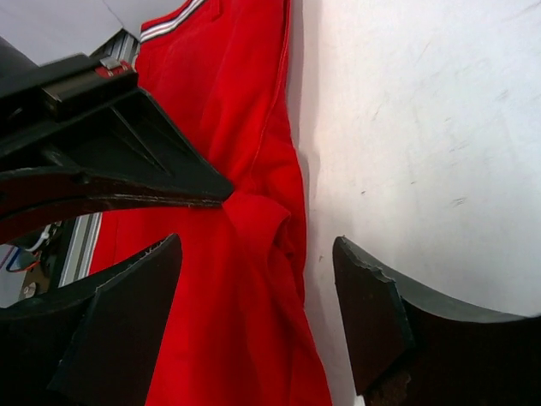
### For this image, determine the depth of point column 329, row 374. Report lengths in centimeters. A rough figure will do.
It's about 17 centimeters away.

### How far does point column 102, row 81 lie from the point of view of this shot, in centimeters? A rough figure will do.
It's about 17 centimeters away.

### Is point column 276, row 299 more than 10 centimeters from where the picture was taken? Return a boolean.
True

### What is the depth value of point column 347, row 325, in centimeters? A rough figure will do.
About 12 centimeters from the camera.

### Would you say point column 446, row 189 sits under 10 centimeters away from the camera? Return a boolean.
False

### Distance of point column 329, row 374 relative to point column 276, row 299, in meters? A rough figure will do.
I get 0.05 meters.

